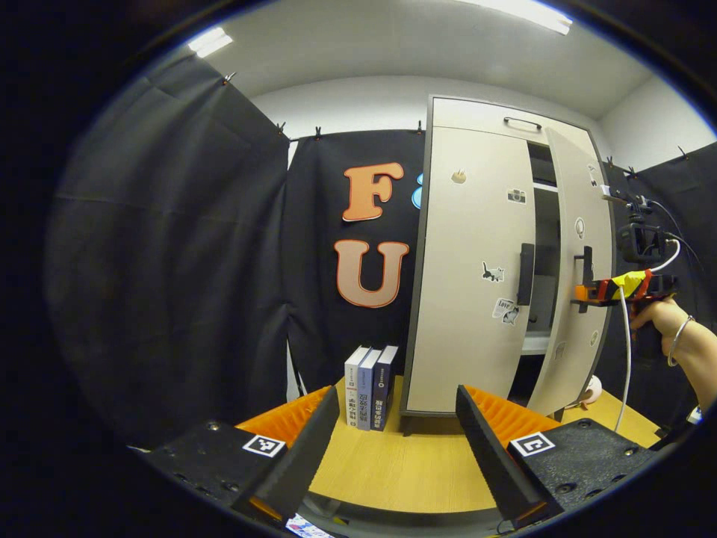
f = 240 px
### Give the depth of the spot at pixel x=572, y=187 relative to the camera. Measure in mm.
316mm

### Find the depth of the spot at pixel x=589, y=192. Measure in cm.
32.0cm

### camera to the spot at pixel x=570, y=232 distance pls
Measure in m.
0.314m

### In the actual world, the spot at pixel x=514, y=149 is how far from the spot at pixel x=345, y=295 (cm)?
91.3cm

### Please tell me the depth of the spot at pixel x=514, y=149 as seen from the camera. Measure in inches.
17.4in

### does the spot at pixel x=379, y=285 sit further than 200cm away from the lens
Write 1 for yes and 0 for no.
0

